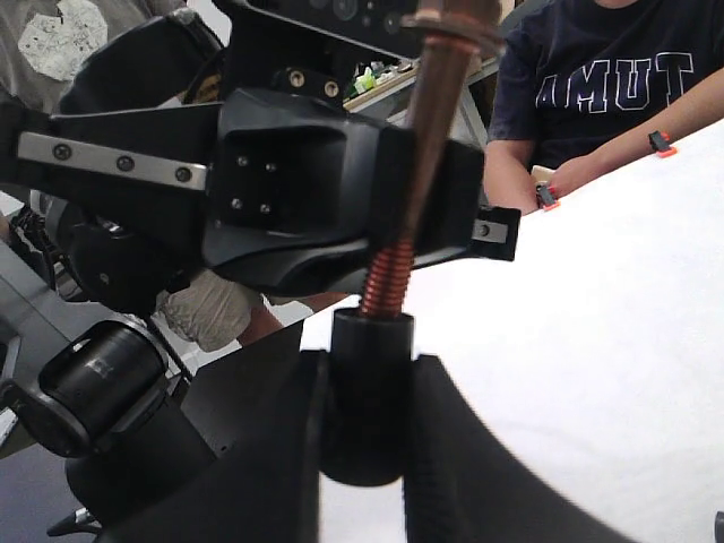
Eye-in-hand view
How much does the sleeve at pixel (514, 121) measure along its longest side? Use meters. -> 0.189 meters
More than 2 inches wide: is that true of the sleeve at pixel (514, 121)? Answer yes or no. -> yes
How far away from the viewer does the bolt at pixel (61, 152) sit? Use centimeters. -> 13.9 centimeters
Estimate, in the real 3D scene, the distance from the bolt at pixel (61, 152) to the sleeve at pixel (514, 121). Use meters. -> 0.940 meters
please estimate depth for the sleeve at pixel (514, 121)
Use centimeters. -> 99.1 centimeters
